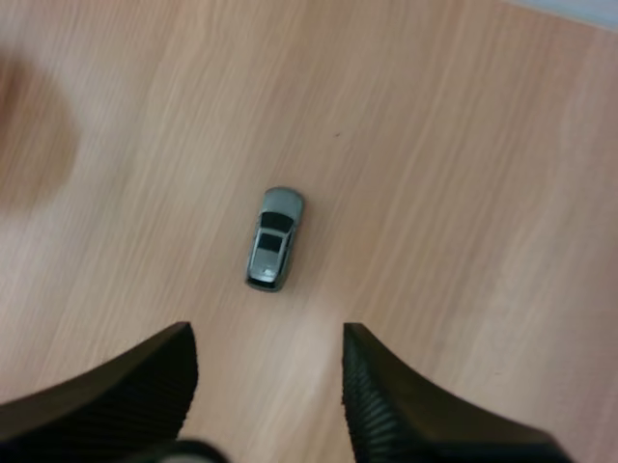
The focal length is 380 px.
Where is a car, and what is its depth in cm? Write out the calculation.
Position in the image: (280, 216)
Endpoints: (261, 290), (287, 188)
Apparent size = sqrt((287 - 261)^2 + (290 - 188)^2) = 105 px
Actual size ≈ 6.7 cm
Distance = focal length * actual size / apparent size = 380 * 6.7 / 105 = 24.2 cm
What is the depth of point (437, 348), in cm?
23.9
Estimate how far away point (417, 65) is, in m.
0.247
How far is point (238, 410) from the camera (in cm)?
25.2
